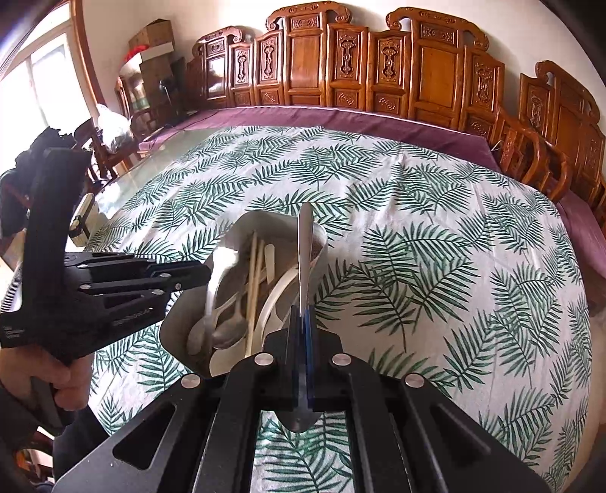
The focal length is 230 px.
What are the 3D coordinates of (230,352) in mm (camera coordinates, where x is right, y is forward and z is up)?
(-73, 217, -98)

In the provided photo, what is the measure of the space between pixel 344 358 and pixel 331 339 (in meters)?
0.017

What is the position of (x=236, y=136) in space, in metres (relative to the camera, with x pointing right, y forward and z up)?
(-0.198, 0.622, 0.361)

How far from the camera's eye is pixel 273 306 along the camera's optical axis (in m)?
0.246

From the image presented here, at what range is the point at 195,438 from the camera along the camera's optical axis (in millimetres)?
48

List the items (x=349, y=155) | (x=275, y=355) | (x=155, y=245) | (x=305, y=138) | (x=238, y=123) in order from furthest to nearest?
(x=238, y=123)
(x=305, y=138)
(x=349, y=155)
(x=155, y=245)
(x=275, y=355)

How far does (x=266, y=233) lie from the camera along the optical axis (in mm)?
319

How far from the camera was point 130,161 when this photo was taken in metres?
1.337

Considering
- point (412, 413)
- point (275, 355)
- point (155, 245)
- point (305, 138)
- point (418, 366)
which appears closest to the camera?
point (412, 413)

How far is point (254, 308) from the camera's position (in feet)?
0.839

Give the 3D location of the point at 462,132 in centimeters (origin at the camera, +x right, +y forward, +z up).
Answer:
(76.2, 79.8, 58.5)

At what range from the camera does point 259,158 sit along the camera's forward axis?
19.95 inches

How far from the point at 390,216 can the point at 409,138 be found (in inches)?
24.94

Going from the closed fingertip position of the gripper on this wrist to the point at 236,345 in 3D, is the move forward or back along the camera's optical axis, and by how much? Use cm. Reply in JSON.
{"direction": "forward", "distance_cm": 9.3}

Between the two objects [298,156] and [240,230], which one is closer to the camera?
[240,230]

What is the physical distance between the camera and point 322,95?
104.4 centimetres

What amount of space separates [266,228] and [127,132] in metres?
1.771

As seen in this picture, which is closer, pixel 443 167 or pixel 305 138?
pixel 443 167

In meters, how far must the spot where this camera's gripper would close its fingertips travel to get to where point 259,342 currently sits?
0.113

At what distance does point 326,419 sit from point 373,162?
0.461m

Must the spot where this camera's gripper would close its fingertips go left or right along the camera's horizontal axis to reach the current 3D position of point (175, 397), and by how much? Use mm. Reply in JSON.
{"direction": "left", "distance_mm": 41}

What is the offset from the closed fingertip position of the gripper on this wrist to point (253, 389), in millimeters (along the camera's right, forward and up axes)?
(-16, -66, -5)

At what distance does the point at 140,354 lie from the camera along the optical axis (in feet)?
0.778

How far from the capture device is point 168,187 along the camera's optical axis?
482mm

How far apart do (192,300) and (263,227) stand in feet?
0.440

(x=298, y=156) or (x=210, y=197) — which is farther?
(x=298, y=156)

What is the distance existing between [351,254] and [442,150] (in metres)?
0.704
